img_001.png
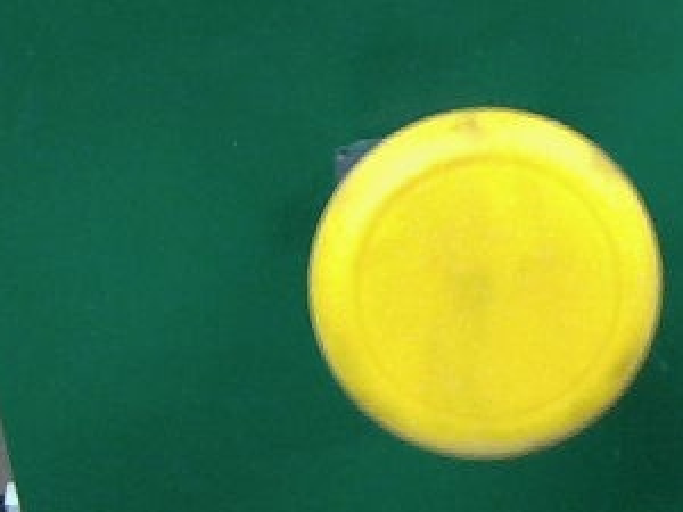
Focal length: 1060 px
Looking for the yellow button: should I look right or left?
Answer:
Right.
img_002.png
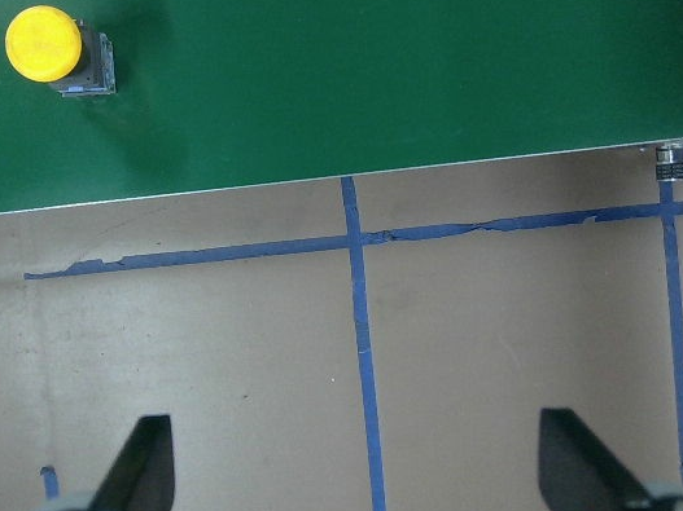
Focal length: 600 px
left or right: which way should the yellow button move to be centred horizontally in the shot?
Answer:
Right.
